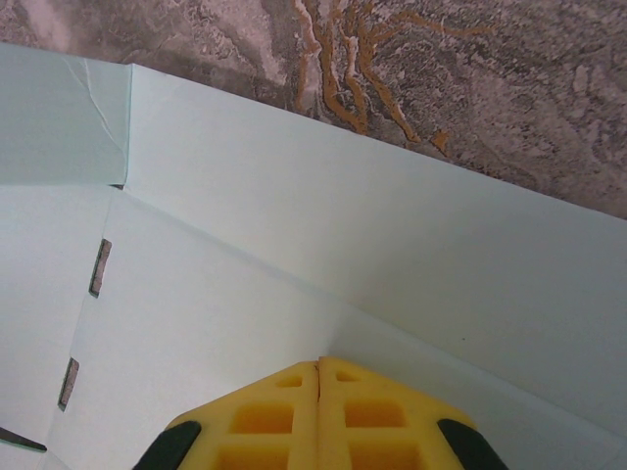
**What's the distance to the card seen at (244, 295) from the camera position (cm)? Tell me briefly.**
Close to 10.7 centimetres.

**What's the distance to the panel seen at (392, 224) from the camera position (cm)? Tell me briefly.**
Close to 9.1 centimetres.

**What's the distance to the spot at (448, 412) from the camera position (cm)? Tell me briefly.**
Close to 6.6 centimetres.

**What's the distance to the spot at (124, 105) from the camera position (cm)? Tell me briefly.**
Close to 12.0 centimetres.

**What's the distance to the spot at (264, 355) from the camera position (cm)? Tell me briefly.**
Close to 10.5 centimetres.

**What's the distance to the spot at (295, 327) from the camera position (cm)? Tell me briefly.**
Close to 10.1 centimetres.

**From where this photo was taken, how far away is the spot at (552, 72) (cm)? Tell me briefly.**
7.8 centimetres.

